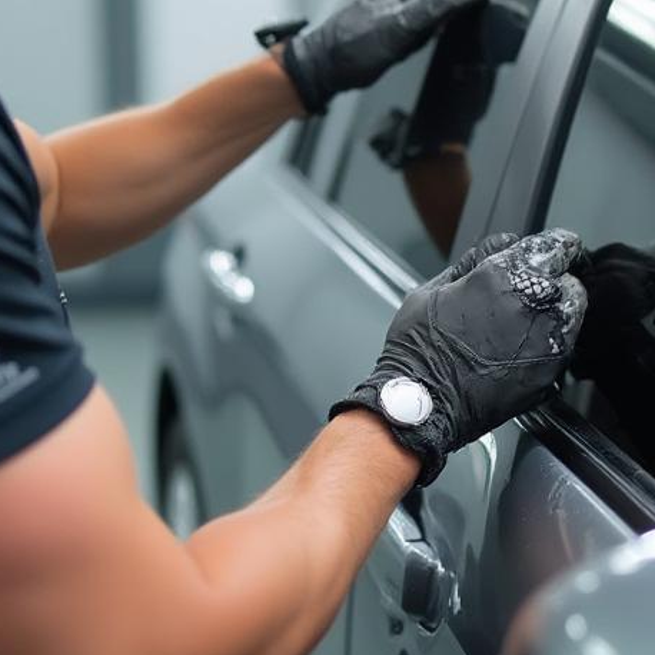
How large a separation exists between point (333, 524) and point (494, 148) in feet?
2.11

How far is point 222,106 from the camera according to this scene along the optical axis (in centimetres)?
213

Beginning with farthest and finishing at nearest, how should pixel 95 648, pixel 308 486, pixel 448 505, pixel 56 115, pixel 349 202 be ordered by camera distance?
pixel 56 115
pixel 349 202
pixel 448 505
pixel 308 486
pixel 95 648

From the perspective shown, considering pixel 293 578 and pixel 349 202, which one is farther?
pixel 349 202

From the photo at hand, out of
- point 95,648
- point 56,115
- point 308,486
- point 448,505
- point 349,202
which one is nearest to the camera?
point 95,648

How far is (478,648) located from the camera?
1195mm

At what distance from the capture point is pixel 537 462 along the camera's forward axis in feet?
4.13

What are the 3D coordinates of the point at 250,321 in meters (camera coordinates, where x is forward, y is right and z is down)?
(2.15, -0.10, -0.01)

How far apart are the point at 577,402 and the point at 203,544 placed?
1.50 ft

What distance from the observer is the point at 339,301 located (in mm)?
1849

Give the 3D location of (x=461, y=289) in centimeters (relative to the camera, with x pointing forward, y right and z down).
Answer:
(133, 11, -3)

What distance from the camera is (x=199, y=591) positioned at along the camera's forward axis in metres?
0.95

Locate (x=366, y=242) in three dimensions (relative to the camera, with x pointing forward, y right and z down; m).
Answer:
(2.02, 0.05, -0.11)

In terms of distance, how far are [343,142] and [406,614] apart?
1177mm

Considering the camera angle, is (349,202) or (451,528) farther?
(349,202)

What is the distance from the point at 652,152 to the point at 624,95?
79 millimetres

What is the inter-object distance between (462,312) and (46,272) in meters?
0.35

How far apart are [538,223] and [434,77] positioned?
584 mm

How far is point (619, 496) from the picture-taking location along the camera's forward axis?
1.15 meters

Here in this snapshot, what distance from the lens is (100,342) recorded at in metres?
6.85

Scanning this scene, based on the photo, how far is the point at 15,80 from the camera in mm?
7778

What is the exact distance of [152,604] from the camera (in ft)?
2.98

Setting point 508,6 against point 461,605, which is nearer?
point 461,605
